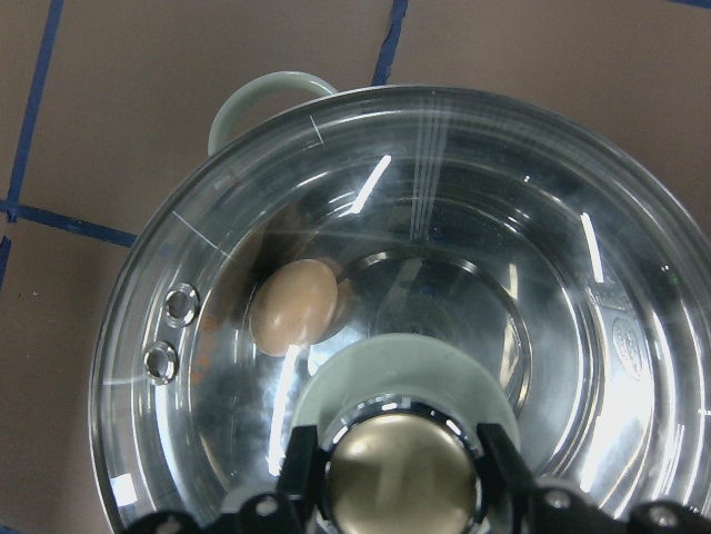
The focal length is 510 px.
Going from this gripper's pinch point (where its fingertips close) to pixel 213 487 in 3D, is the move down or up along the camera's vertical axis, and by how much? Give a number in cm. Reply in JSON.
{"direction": "down", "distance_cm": 3.8}

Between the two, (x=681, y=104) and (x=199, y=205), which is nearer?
(x=199, y=205)

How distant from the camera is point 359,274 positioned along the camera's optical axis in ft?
0.952

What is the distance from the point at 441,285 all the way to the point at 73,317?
264 millimetres

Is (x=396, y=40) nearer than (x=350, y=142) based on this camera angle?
No

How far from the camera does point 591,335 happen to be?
0.806ft

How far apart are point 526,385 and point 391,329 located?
79 mm

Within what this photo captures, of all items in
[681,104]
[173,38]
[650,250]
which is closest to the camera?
[650,250]

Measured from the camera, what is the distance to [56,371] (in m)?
0.371

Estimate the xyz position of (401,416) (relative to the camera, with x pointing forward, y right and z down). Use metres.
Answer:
(0.145, 0.011, 0.043)

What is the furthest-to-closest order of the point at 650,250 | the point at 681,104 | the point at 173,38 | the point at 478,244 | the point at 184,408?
the point at 173,38 → the point at 681,104 → the point at 478,244 → the point at 184,408 → the point at 650,250

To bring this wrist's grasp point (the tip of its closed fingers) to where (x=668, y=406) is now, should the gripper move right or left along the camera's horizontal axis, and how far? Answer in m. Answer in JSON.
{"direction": "right", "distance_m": 0.111}

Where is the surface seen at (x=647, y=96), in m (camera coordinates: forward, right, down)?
(0.320, 0.178, -0.105)

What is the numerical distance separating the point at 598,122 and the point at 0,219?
42.1 centimetres

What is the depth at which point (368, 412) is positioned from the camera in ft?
0.483

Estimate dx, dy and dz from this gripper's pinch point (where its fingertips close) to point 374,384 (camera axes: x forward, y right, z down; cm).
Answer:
(0.6, -0.7, -2.1)

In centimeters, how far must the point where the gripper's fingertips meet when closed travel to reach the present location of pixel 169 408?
10.5

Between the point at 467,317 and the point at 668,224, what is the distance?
0.414 feet

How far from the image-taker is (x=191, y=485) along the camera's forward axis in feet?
0.705

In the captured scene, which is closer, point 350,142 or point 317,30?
point 350,142

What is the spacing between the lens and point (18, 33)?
369 mm

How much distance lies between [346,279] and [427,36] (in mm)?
171

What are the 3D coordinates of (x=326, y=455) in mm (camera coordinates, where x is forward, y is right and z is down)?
(146, -10, 54)

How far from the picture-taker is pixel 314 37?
0.344 metres

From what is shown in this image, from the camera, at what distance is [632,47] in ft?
1.053

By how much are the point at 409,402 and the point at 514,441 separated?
42 millimetres

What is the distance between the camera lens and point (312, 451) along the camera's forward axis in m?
0.141
